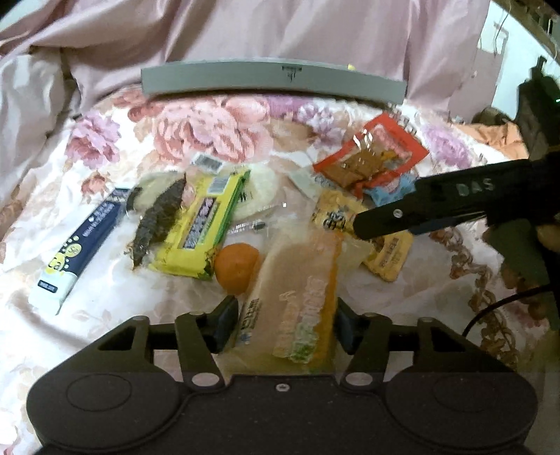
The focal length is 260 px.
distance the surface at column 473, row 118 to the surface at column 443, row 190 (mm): 929
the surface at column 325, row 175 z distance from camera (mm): 275
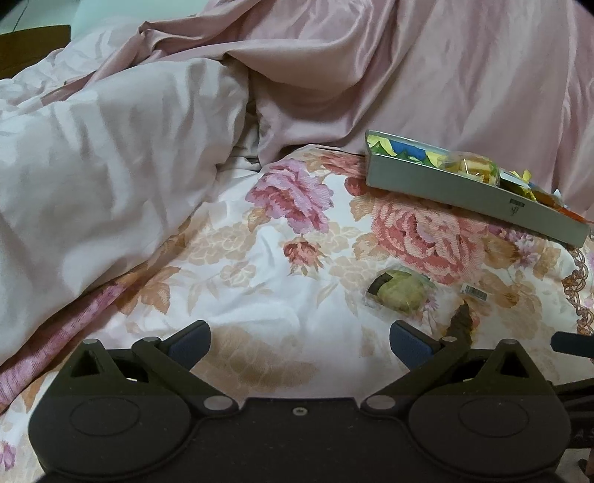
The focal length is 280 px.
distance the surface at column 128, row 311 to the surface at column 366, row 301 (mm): 201
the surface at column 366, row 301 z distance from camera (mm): 235
